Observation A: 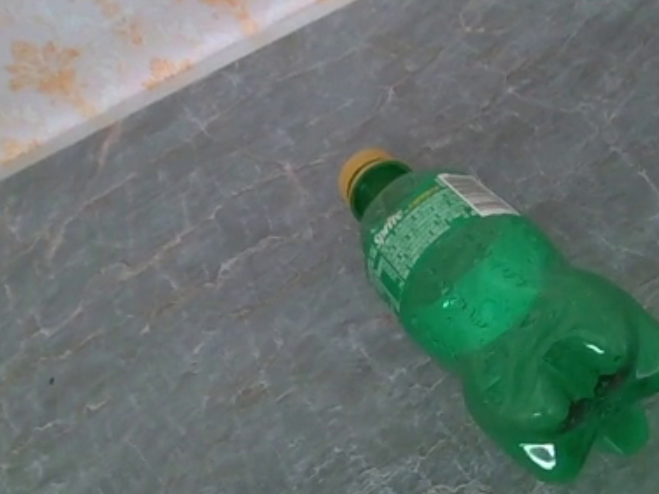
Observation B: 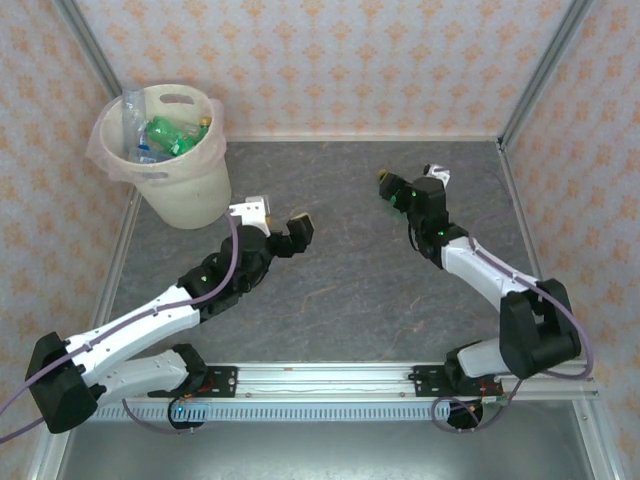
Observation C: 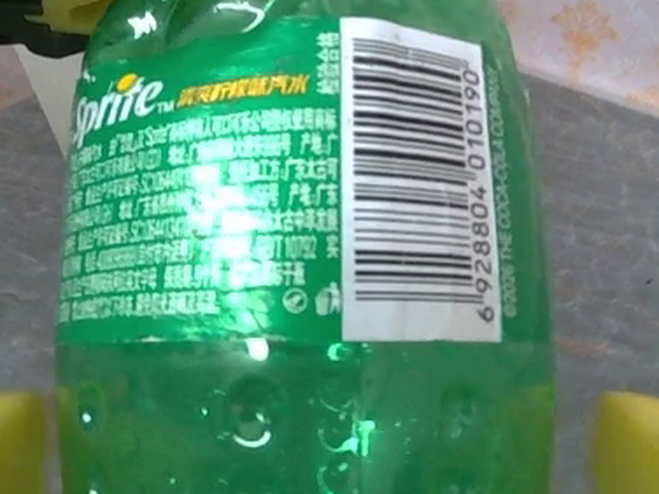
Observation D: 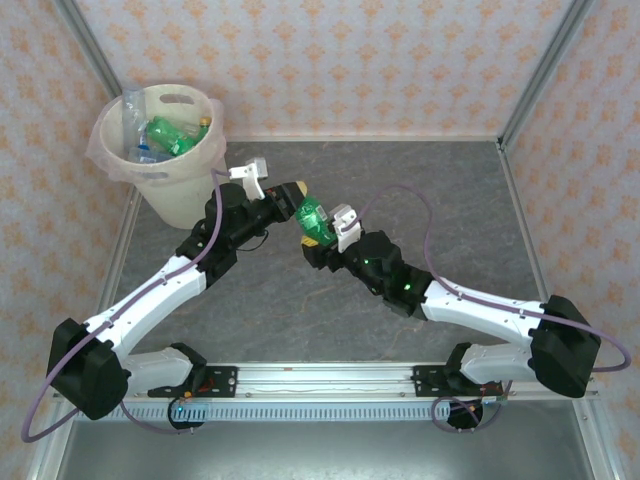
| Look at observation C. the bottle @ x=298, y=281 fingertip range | 3.5 centimeters |
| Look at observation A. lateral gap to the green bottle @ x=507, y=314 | 5.6 centimeters to the right |
